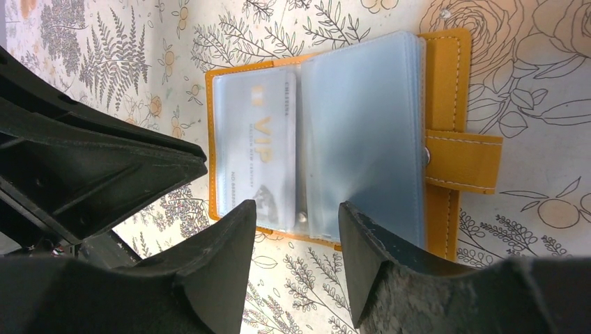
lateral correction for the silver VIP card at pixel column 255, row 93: left
